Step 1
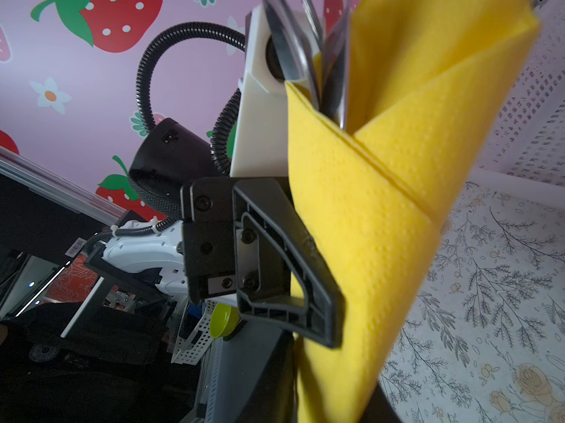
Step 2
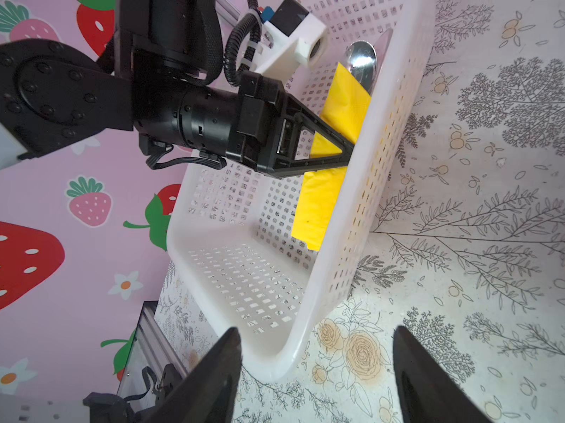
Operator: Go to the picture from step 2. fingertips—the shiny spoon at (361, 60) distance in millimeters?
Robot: 273
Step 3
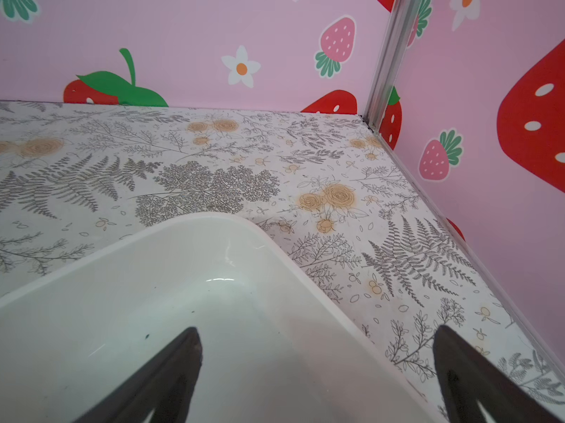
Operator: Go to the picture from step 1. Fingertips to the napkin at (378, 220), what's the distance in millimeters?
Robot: 65
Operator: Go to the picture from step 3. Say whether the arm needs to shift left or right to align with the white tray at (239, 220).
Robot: left
